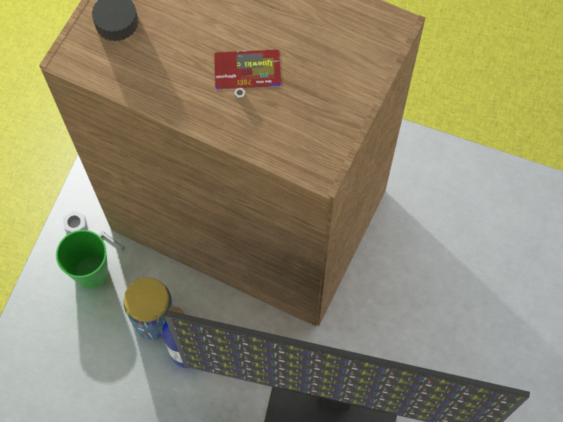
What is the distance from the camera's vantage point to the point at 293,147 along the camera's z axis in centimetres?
136.0

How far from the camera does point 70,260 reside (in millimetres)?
1908

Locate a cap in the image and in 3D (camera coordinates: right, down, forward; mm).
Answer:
(115, 19), at (-218, -251, 1400)

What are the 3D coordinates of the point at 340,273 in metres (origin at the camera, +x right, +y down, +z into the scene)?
(0.103, 0.108, 1.862)

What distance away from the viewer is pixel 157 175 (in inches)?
61.63

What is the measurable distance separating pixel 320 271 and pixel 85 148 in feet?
1.31

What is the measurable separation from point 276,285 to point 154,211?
0.24m

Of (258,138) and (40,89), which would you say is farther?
(40,89)

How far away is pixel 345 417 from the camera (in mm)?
1834

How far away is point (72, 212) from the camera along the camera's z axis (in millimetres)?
1961

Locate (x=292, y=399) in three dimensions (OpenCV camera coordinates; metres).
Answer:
(0.019, 0.325, 1.846)

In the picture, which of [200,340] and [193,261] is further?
[193,261]

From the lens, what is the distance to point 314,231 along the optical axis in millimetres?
1467

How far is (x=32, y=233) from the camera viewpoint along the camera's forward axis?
2.63 m

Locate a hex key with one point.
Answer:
(111,240)

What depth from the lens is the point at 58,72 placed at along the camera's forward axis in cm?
140.0

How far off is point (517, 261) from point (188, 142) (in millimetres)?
804

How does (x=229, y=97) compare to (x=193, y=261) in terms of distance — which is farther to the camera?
(x=193, y=261)

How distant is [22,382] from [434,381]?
77.6 cm
